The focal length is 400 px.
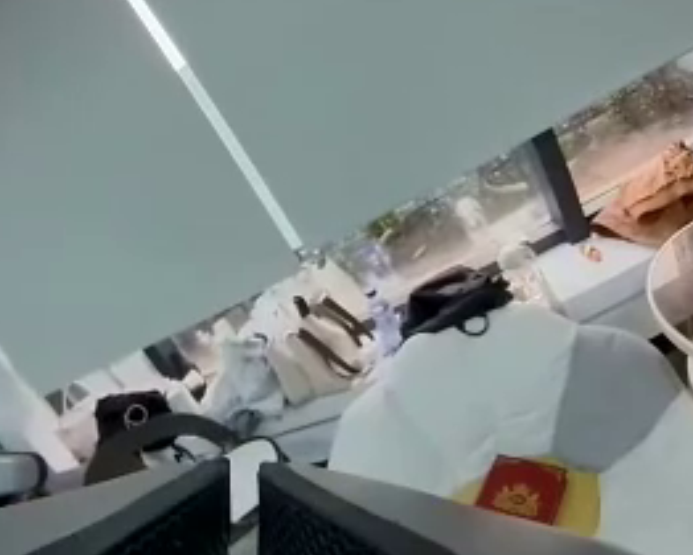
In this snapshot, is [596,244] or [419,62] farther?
[596,244]

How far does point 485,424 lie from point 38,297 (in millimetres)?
1782

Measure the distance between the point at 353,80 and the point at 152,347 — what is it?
1.308 m

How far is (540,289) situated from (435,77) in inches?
26.20

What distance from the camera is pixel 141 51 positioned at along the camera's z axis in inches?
41.38

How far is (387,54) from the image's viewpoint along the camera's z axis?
1071 millimetres

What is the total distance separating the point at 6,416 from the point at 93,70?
1.746 meters

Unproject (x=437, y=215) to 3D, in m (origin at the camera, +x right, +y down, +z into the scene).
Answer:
(0.389, -0.259, 1.719)

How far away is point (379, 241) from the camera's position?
1.764m

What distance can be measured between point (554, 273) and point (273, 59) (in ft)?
3.514

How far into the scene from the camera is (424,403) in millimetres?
1004

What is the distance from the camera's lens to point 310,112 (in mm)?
1141

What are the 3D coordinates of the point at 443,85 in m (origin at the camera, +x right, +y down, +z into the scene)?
(0.293, -0.540, 1.103)

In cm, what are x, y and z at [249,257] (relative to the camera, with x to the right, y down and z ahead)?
(-32.4, -6.7, 133.1)

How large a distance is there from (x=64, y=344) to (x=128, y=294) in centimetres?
51.5

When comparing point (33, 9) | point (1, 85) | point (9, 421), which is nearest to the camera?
point (33, 9)

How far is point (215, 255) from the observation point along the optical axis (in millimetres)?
1330

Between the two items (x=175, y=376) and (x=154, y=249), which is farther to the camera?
(x=175, y=376)

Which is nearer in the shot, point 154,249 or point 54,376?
point 154,249

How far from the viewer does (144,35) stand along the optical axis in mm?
1031

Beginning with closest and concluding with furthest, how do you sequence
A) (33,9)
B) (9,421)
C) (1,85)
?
1. (33,9)
2. (1,85)
3. (9,421)

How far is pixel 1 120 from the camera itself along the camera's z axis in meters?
1.119

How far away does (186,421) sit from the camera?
1249mm
